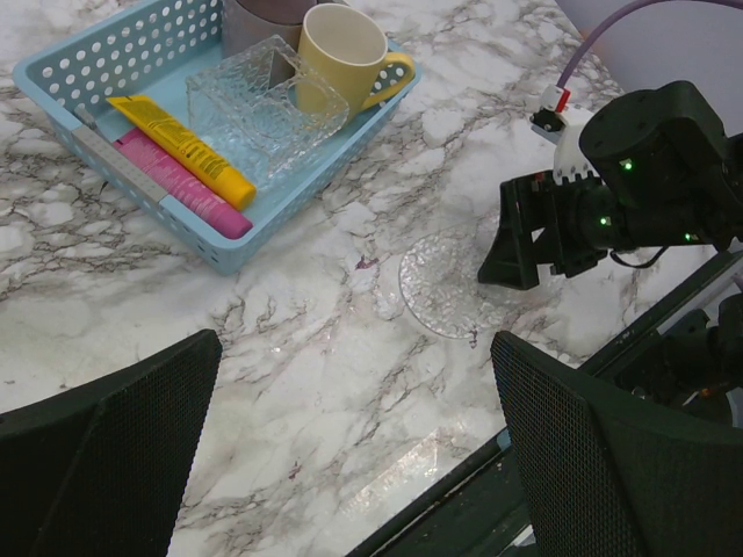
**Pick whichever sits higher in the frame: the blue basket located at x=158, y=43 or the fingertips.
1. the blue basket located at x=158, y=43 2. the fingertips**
1

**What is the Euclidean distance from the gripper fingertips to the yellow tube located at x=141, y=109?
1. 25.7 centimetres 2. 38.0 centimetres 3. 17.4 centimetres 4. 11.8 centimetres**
2

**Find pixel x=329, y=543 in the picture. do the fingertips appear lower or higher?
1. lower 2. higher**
2

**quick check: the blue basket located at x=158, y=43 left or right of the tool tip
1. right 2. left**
2

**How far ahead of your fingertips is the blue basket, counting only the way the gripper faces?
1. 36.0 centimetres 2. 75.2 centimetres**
1

